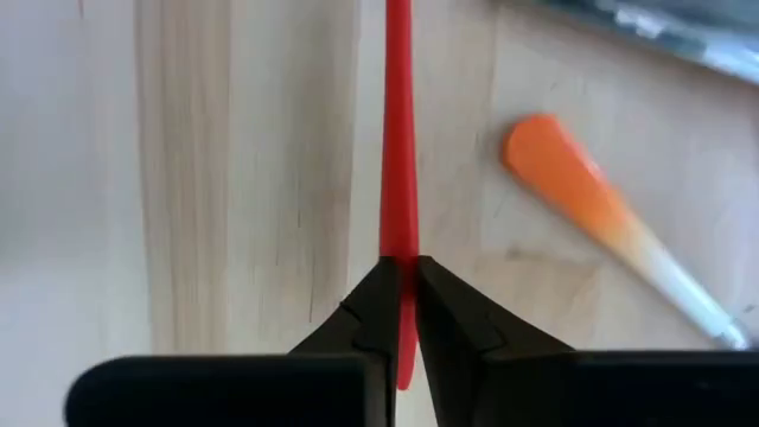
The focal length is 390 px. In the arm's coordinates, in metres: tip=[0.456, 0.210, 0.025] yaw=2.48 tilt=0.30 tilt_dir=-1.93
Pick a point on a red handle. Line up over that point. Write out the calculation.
Red handle: at (399, 110)
Where the gripper would land: (413, 259)
Error right in the picture ≈ -0.006 m
Error up in the picture ≈ 0.050 m
Picture right, in the arm's axes = (cos(yaw), sin(yaw)) = (cos(2.48), sin(2.48)) = (-0.789, 0.614)
Picture up, in the arm's axes = (-sin(yaw), cos(yaw)) = (-0.614, -0.789)
Move = error right · picture right + error up · picture up = -0.006 · (-0.789, 0.614) + 0.050 · (-0.614, -0.789) = (-0.026, -0.043) m
New position = tip + move = (0.456, 0.210) + (-0.026, -0.043) = (0.430, 0.167) m
Distance to move = √((-0.026)² + (-0.043)²) = 0.050 m
Lined up before moving (within 0.02 m)? 0.050 ≥ 0.02, so no
